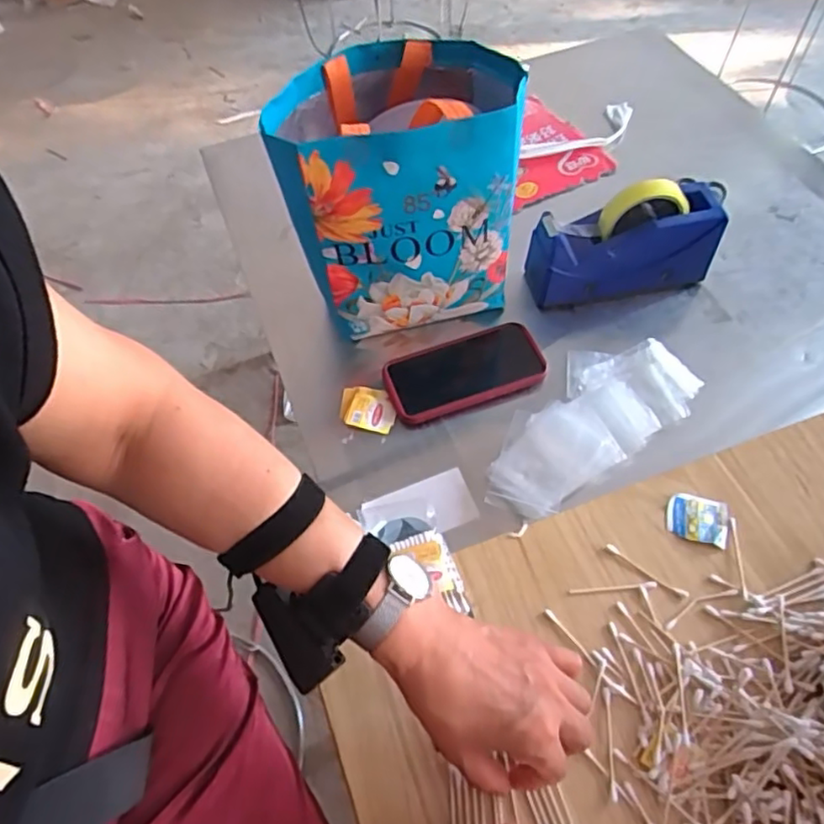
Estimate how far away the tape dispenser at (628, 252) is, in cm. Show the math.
Edge pixels: (526, 254), (728, 221)
Actual span: about 23.1 cm
Span in pixels = sqrt((728 - 526)^2 + (254 - 221)^2) = 205 px
Focal length: about 630 px
Distance from the camera = focal length * actual span / span in pixels = 630 * 23.1 / 205 = 71.0 cm
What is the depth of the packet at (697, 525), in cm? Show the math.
Edge pixels: (665, 511), (729, 528)
Actual span: about 5.6 cm
Span in pixels = sqrt((729 - 665)^2 + (528 - 511)^2) = 66 px
Distance from the camera = focal length * actual span / span in pixels = 630 * 5.6 / 66 = 53.5 cm
